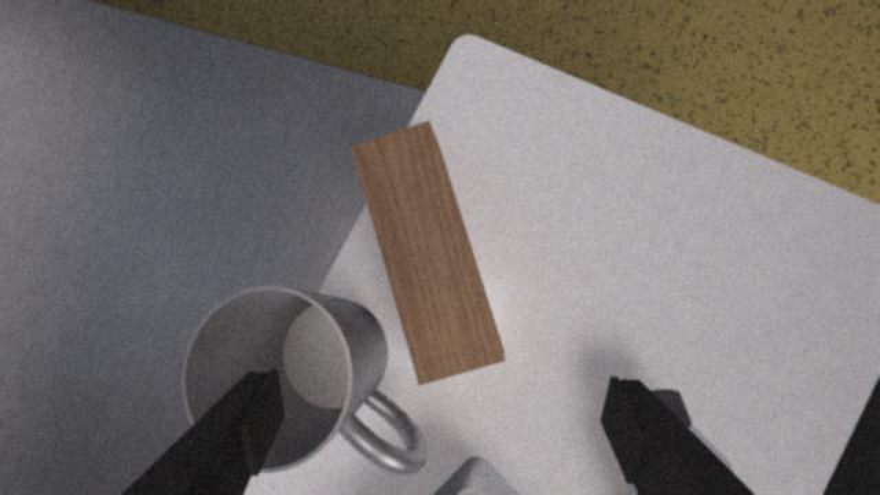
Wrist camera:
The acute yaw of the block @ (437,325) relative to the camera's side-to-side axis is 73°.
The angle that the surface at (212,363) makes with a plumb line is 3°.
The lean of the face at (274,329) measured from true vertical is 4°.
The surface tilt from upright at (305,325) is 90°.
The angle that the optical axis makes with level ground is 80°.
